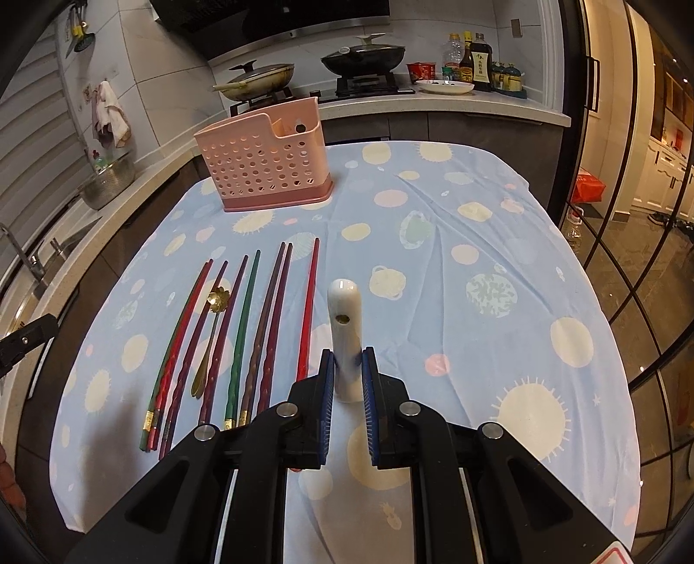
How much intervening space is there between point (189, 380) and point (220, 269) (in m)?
0.14

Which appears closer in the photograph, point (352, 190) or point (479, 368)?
point (479, 368)

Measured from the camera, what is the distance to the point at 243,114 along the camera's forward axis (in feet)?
1.06

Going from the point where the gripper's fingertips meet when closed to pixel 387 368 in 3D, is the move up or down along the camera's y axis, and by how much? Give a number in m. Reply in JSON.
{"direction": "down", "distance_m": 0.020}

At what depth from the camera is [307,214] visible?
349mm

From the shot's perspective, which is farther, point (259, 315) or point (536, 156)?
point (536, 156)

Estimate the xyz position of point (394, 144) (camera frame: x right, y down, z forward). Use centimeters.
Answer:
(8.3, -26.9, 43.6)

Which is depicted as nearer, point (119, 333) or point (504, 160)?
point (119, 333)

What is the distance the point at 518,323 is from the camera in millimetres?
195

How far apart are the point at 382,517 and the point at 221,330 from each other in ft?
0.69

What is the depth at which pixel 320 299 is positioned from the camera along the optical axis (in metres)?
0.25

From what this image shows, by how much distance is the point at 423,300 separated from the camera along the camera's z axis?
0.23 m

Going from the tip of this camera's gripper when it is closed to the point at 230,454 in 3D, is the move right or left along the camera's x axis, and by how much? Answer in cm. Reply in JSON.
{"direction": "left", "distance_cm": 3.5}

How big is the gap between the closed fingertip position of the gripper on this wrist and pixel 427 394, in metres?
0.08

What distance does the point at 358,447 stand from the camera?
0.16 meters

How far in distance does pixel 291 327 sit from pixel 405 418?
0.17 metres

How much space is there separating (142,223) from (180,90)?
703 mm

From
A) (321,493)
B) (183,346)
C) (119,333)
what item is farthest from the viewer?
(119,333)

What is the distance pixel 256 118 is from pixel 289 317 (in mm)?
251

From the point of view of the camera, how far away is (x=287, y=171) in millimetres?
336

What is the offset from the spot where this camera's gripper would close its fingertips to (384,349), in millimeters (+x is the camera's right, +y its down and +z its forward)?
(26, 8, 73)

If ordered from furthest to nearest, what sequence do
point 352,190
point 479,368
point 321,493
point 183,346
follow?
point 352,190
point 183,346
point 479,368
point 321,493

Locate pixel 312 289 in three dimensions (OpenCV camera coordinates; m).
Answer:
(-0.034, -0.002, 0.253)

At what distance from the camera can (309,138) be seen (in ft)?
0.98

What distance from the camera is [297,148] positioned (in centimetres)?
30.8

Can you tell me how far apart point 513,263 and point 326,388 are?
0.785ft

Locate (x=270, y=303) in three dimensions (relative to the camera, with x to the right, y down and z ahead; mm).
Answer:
(-75, 11, 251)
